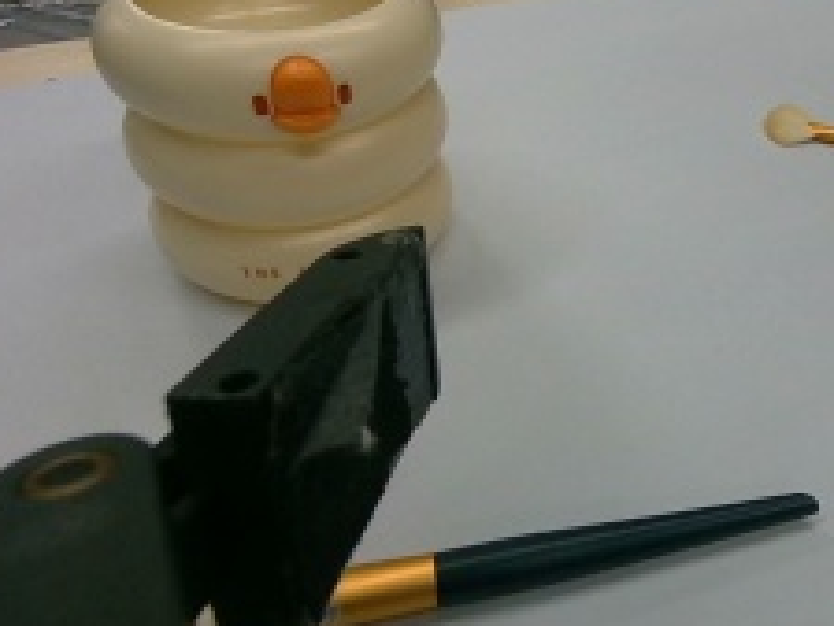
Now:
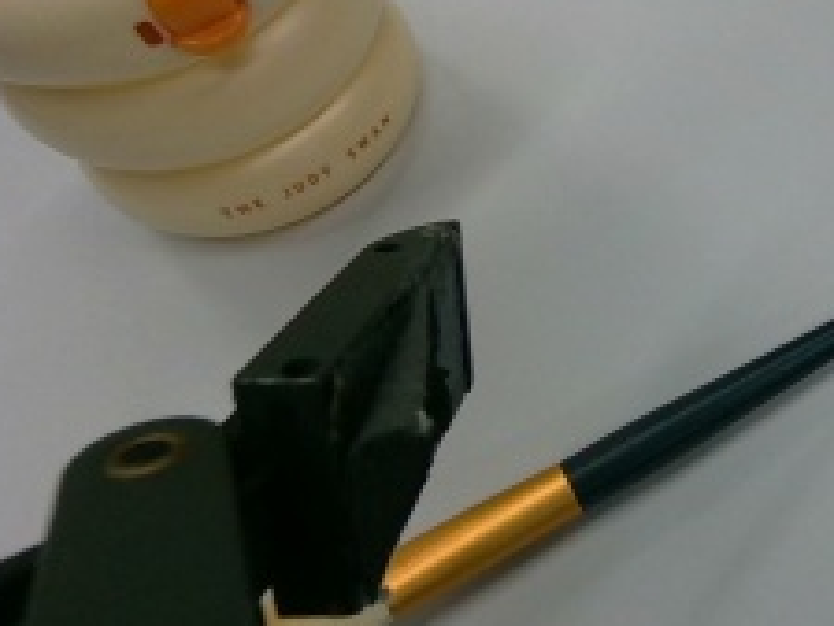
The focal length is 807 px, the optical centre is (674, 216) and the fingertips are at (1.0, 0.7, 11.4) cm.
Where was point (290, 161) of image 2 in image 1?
[315, 248]
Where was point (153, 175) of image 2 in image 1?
[201, 222]
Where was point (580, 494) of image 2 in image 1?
[441, 587]
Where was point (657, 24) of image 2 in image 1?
[655, 243]
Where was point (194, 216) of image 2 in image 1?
[217, 268]
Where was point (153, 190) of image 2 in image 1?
[195, 235]
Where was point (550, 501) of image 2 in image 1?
[408, 582]
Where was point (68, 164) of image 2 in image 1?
[142, 199]
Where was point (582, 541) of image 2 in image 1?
out of view
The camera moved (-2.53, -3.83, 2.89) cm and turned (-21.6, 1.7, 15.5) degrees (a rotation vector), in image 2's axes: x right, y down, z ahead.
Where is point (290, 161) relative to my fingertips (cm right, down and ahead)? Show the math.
Match in image 1: (315, 248)
Lens distortion: small
With the camera's turn undone = (315, 248) rotated by (21.6, -1.7, -15.5) degrees = (253, 42)
Parallax in y = 42 − 161 = -119 px
Pixels from centre = 42 − 216 = -174 px
Depth = (focal length × move down − pixels from centre × move ahead) / parallax = (807 × (-3.83) − (-174) × 2.89) / (-119) = (-3090.81 − (-502.86)) / (-119) = -2587.95 / (-119) = 21.7 cm
Right of the camera = (x − centre x) × depth / focal length = (290 − 674) × 21.7 / 807 = -10.3 cm
Down from the camera = (y − centre y) × depth / focal length = (161 − 216) × 21.7 / 807 = -1.5 cm
Offset = (right, down, depth) − fingertips = (-10.3, -1.5, 21.7) − (1.0, 0.7, 11.4) = (-11.3, -2.2, 10.3) cm
If I closed now, would that point be between the fingertips? no
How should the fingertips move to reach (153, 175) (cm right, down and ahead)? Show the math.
Match in image 1: (201, 222)
Lens distortion: small
With the camera's turn undone = (201, 222) rotated by (21.6, -1.7, -15.5) degrees = (126, 48)
Parallax in y = 48 − 175 = -127 px
Pixels from centre = 48 − 216 = -168 px
Depth = (focal length × move down − pixels from centre × move ahead) / parallax = (807 × (-3.83) − (-168) × 2.89) / (-127) = (-3090.81 − (-485.52)) / (-127) = -2605.29 / (-127) = 20.5 cm
Right of the camera ≈ -13.4 cm
Down from the camera ≈ -1.0 cm
Offset = (right, down, depth) − fingertips = (-13.4, -1.0, 20.5) − (1.0, 0.7, 11.4) = (-14.4, -1.7, 9.1) cm
If I closed now, would that point be between the fingertips? no
